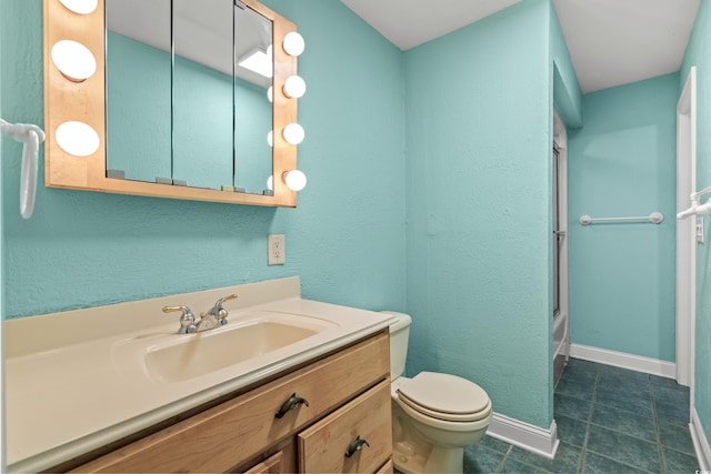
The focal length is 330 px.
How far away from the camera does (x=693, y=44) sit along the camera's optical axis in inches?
76.9

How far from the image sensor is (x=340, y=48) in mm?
1752

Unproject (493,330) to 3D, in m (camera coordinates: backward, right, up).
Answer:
(-1.87, 0.78, -0.52)

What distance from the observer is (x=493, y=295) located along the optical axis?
1.87 metres

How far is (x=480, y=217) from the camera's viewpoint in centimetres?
192

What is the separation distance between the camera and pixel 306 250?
1559mm

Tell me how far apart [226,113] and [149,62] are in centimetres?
28

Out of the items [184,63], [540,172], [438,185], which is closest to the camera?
[184,63]

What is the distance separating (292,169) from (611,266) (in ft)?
9.54

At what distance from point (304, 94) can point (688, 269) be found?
2991mm

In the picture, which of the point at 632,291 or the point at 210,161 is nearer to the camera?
the point at 210,161

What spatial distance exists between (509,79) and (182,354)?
198cm

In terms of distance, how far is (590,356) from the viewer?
2949 mm

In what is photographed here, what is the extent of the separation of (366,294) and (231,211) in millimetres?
921

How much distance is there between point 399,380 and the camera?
68.1 inches

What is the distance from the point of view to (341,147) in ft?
5.77

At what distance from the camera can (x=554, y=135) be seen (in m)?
2.80

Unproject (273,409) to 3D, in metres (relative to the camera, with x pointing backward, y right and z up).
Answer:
(-0.76, -0.19, -0.39)

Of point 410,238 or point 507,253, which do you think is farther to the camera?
point 410,238

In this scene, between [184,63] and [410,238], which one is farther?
[410,238]

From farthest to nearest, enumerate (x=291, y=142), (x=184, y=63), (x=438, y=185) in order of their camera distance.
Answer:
1. (x=438, y=185)
2. (x=291, y=142)
3. (x=184, y=63)

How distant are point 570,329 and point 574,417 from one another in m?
1.25

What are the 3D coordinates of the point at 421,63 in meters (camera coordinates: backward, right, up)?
(-2.16, 0.43, 1.12)
